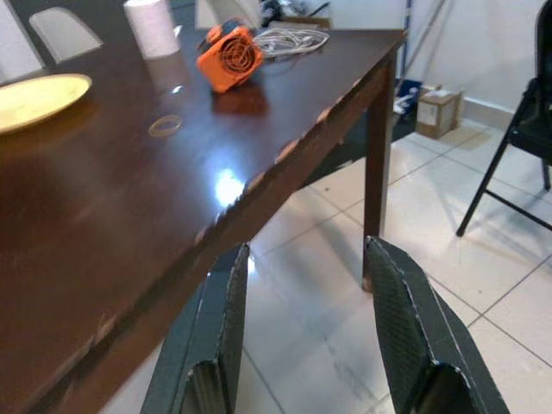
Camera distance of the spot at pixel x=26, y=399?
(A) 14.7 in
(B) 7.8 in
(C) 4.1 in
B
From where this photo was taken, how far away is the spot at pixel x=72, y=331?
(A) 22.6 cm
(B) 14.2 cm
A
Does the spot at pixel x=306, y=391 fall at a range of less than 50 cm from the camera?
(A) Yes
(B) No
B
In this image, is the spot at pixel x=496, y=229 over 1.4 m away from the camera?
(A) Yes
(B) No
B
